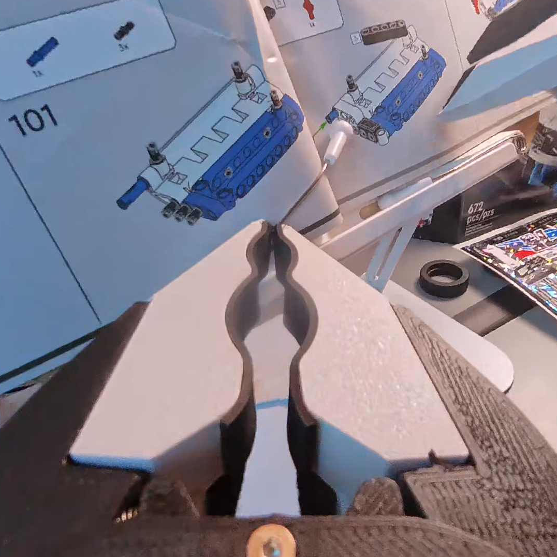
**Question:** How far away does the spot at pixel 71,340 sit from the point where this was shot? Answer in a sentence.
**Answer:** The camera sees the spot at pixel 71,340 at a depth of 13.4 centimeters.

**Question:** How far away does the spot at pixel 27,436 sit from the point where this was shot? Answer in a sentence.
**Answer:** The camera sees the spot at pixel 27,436 at a depth of 6.8 centimeters.

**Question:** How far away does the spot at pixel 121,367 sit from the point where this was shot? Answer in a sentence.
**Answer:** The camera sees the spot at pixel 121,367 at a depth of 8.0 centimeters.

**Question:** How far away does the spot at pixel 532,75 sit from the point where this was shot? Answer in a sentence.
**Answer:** The camera sees the spot at pixel 532,75 at a depth of 14.4 centimeters.

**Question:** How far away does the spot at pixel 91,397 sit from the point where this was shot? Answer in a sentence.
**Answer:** The camera sees the spot at pixel 91,397 at a depth of 7.4 centimeters.

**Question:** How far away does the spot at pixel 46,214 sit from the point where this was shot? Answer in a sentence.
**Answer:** The camera sees the spot at pixel 46,214 at a depth of 12.6 centimeters.

